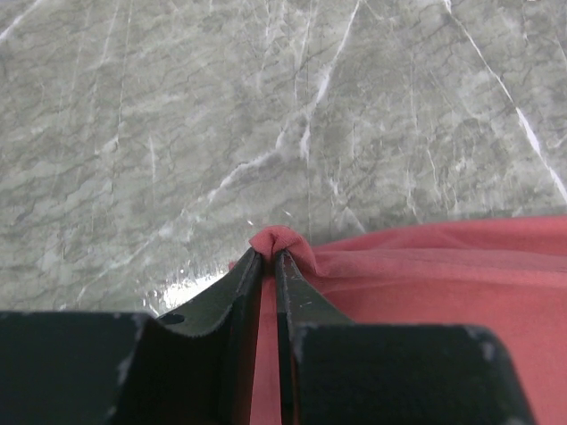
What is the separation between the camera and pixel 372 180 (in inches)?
8.49

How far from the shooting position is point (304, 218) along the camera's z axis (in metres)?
0.21

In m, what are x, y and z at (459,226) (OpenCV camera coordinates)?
(0.102, 0.008, 0.202)

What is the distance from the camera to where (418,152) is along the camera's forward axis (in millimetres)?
219

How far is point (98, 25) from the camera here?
0.762 ft

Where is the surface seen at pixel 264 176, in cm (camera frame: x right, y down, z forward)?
(-1.2, -2.2, 21.6)

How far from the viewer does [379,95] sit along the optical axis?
0.23 meters

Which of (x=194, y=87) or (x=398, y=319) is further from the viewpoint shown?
(x=194, y=87)

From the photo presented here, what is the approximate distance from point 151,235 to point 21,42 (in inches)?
6.28

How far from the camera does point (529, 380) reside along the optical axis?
188 mm

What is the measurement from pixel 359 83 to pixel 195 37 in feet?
0.37

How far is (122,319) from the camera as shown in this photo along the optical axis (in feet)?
0.11

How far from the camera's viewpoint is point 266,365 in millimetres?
186

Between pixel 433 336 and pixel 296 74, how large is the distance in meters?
0.22

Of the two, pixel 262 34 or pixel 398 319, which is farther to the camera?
pixel 262 34

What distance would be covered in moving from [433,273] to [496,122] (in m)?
0.11

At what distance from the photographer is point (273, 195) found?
214 millimetres

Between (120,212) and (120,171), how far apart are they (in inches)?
1.00

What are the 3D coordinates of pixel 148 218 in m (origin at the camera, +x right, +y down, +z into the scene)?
(-0.082, 0.003, 0.211)

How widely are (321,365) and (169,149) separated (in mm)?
209

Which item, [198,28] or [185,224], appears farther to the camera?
[198,28]
